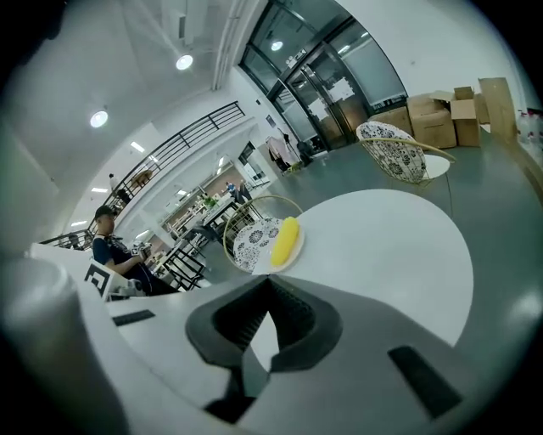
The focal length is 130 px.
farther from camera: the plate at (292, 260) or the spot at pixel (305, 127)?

The spot at pixel (305, 127).

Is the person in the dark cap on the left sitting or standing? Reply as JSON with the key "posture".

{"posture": "sitting"}

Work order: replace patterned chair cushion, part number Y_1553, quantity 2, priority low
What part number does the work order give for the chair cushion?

The part number for the chair cushion is Y_1553.

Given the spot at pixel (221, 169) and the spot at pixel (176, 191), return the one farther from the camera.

The spot at pixel (221, 169), by depth.

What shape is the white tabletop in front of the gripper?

Round

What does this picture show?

A gripper's view of a white table with a yellow item on a plate, in a large indoor space with patterned chairs, cardboard boxes and a person in a cap.

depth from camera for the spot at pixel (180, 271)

2.25 m, roughly.

